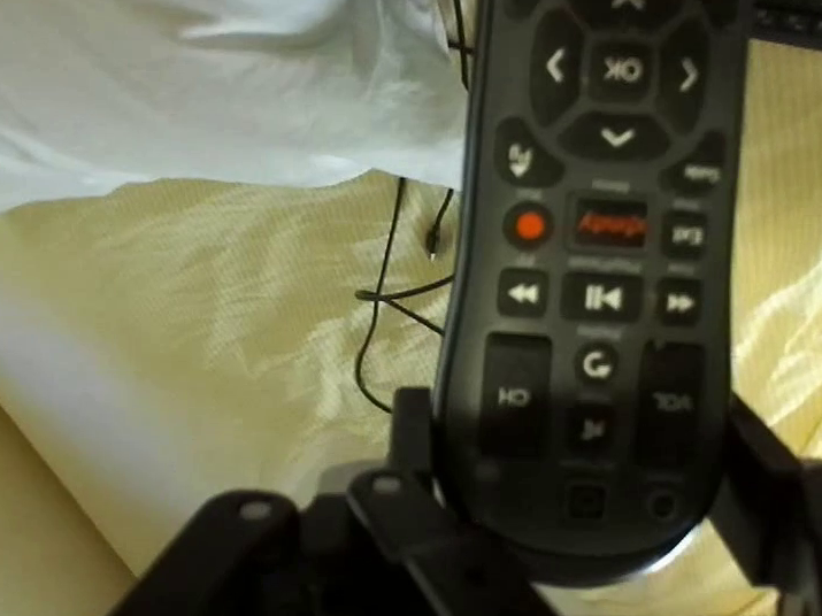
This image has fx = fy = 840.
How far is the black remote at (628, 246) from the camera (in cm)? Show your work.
True size ≈ 4.4 cm
Edges: (460, 237), (730, 252)
Size in the image = sqrt((730 - 460)^2 + (252 - 237)^2) = 270 px
Distance from the camera = focal length * true size / size in the image = 840 * 4.4 / 270 = 13.7 cm
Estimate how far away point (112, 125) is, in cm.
55.9
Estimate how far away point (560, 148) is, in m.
0.14
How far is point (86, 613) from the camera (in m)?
1.29
